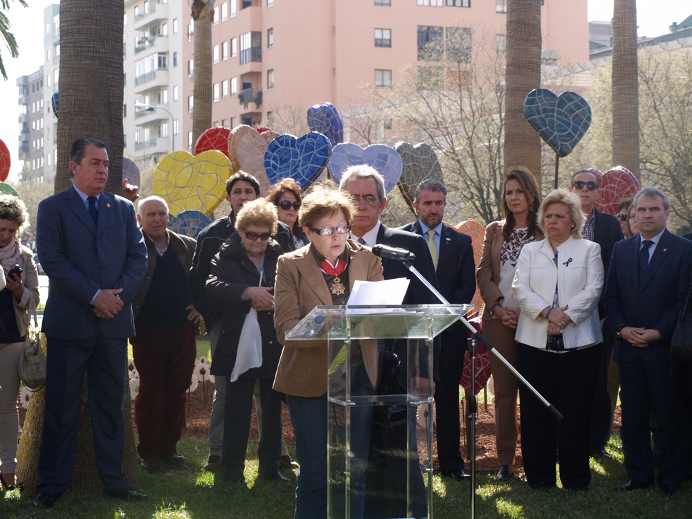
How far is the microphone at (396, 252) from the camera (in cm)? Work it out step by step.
Edge pixels: (372, 249), (415, 258)
Real size across the line of sight ≈ 25.9 cm
Size in the image = √((415 - 372)² + (258 - 249)²) = 44 px
Focal length ≈ 800 px
Distance from the camera = focal length × real size / size in the image = 800 × 25.9 / 44 = 470.9 cm
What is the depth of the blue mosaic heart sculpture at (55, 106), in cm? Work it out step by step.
Edge pixels: (56, 91), (55, 117)
Real size across the line of sight ≈ 38.0 cm
Size in the image = √((56 - 55)² + (117 - 91)²) = 26 px
Distance from the camera = focal length × real size / size in the image = 800 × 38.0 / 26 = 1169.2 cm
